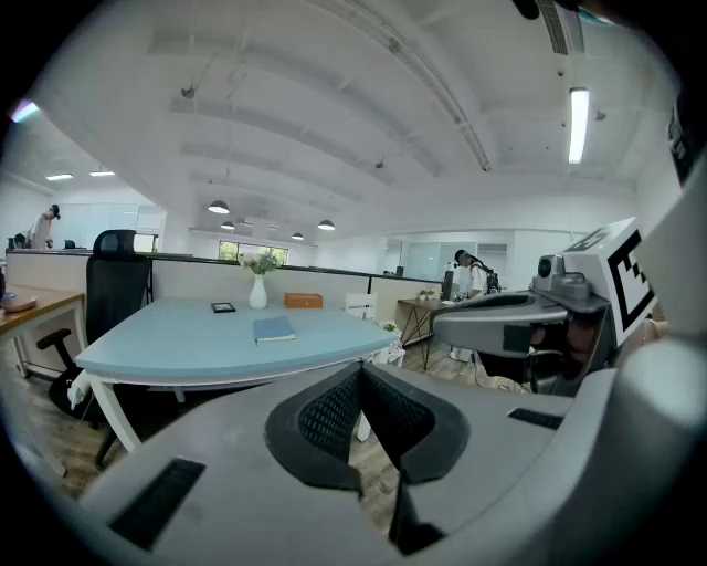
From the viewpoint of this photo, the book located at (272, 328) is 0.6 m away.
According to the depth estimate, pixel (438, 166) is 3.2 m from the camera.
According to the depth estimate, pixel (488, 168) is 2.4 m from the camera.
